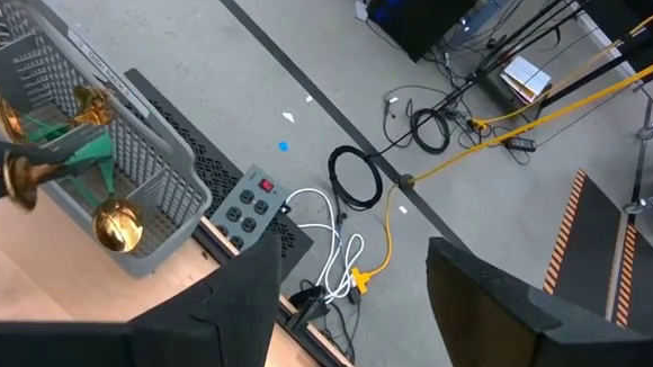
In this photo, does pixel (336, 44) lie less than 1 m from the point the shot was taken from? no
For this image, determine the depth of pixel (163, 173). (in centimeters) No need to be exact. 38
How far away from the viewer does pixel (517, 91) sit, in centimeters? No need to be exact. 240
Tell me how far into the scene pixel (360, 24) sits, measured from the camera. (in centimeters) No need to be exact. 221
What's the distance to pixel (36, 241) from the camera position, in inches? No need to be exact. 16
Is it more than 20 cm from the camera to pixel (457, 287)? no
